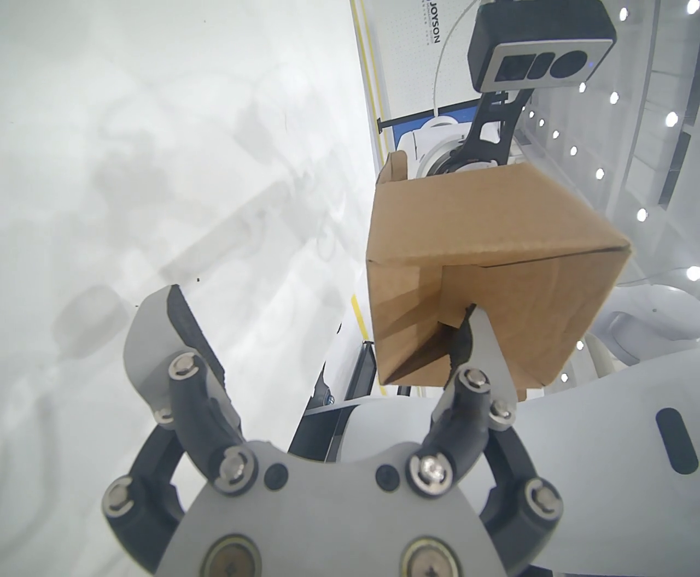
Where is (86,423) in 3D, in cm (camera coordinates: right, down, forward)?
(-12.8, 6.7, 12.5)

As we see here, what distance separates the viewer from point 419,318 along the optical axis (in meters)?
0.119

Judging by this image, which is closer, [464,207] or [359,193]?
[464,207]

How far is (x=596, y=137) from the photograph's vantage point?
4.221 metres

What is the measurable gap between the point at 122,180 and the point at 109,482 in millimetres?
169

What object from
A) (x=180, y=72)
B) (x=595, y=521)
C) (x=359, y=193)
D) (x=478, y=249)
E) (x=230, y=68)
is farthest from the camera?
(x=359, y=193)

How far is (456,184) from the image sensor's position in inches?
4.73

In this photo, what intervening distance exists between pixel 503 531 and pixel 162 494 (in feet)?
0.287

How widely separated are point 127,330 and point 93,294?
1.06 inches

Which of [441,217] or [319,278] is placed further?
[319,278]

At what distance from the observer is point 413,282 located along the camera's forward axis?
102 millimetres

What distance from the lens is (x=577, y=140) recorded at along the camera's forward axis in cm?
465.7

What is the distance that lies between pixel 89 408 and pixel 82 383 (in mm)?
14

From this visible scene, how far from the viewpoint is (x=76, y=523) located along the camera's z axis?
116 millimetres

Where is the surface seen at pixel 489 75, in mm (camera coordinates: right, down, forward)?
(85, -119, 135)

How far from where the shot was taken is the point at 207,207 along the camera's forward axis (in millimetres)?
195

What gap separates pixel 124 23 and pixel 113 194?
0.101 m

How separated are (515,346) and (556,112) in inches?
307.07

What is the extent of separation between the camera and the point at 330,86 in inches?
14.91

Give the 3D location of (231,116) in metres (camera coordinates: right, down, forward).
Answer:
(-0.086, -0.147, 0.211)

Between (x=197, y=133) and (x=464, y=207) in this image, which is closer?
(x=464, y=207)

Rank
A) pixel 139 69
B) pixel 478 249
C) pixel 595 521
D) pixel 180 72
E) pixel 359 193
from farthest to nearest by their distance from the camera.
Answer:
pixel 359 193
pixel 595 521
pixel 180 72
pixel 139 69
pixel 478 249

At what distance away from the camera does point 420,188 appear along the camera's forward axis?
0.412 ft
